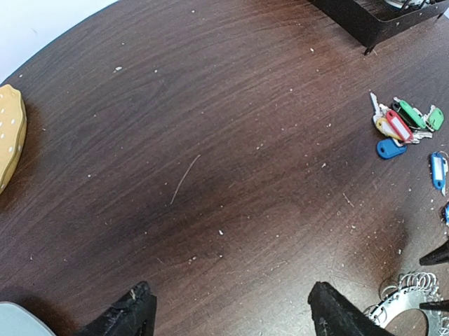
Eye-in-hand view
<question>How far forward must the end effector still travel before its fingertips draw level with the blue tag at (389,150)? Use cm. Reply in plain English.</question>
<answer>Looking down the gripper's axis, the fingertips are behind the blue tag at (389,150) by 16.0 cm.</answer>
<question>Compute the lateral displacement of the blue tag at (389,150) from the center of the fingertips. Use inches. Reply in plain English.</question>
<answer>The left/right gap between the gripper fingers and the blue tag at (389,150) measures 7.0 in right.</answer>
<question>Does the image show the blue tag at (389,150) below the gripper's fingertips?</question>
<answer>No.</answer>
